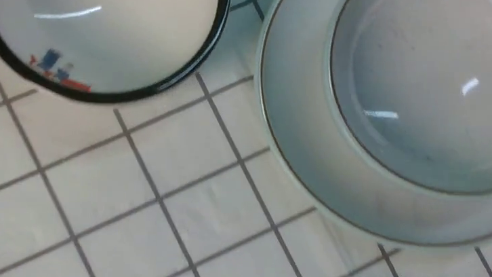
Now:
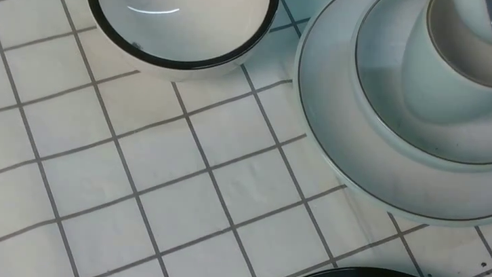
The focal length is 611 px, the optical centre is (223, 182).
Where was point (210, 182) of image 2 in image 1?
[162, 215]
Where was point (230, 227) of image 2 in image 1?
[189, 266]
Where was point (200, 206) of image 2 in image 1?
[152, 244]
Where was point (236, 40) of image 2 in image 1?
[178, 42]
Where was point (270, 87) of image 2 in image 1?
[227, 88]
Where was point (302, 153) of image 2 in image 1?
[269, 169]
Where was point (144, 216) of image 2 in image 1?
[86, 264]
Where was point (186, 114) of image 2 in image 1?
[126, 131]
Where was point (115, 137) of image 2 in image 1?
[41, 169]
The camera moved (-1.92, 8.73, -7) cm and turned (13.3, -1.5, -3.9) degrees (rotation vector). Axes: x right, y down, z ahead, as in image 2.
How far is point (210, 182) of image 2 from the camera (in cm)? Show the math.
Match in image 1: (162, 215)
Lens distortion: small
With the camera's turn undone = (162, 215) rotated by (-13.3, 1.5, 3.9) degrees = (169, 357)
Disparity in y = 357 - 182 = 175 px
Pixels from centre = 357 - 182 = 175 px
Depth = (focal length · move down - pixels from centre · move ahead) / disparity = (611 · 8.73 - 175 · (-7)) / 175 = (5334.03 - (-1225)) / 175 = 6559.03 / 175 = 37.5 cm
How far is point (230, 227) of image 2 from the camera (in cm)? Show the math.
Match in image 1: (189, 266)
Lens distortion: small
With the camera's turn undone = (189, 266) rotated by (-13.3, 1.5, 3.9) degrees = (192, 416)
Disparity in y = 416 - 227 = 189 px
Pixels from centre = 416 - 182 = 234 px
Depth = (focal length · move down - pixels from centre · move ahead) / disparity = (611 · 8.73 - 234 · (-7)) / 189 = (5334.03 - (-1638)) / 189 = 6972.03 / 189 = 36.9 cm
